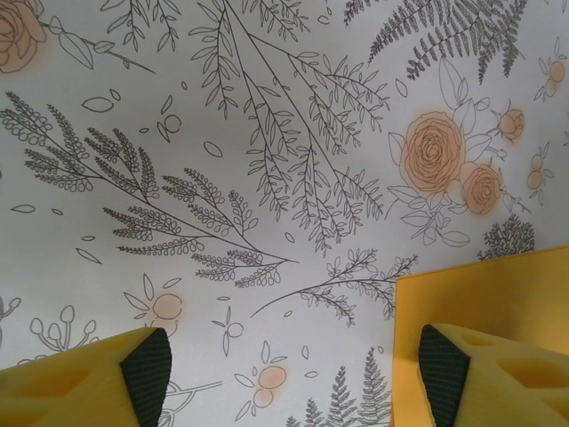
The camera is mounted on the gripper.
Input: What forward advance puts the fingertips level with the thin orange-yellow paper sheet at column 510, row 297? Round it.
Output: Around 10 cm to go.
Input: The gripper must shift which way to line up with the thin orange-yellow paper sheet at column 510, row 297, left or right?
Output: Right, that's it.
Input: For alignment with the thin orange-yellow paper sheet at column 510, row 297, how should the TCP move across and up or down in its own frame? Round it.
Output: Move 13 cm right and 7 cm down.
